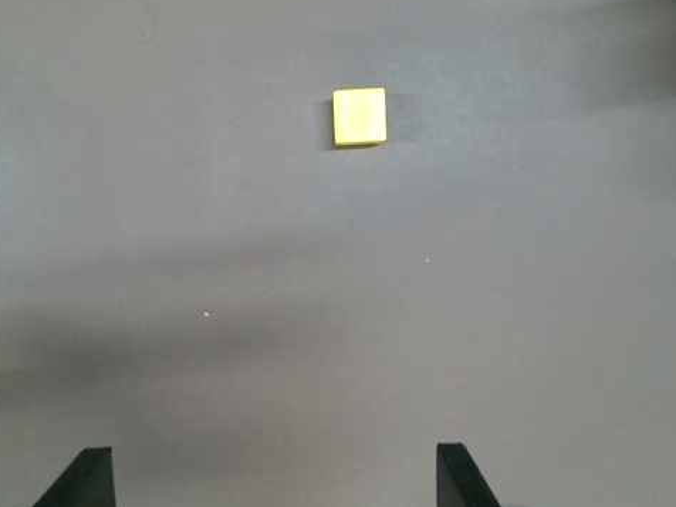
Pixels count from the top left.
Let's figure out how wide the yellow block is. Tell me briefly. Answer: The physical width of the yellow block comes out to 1.9 inches.
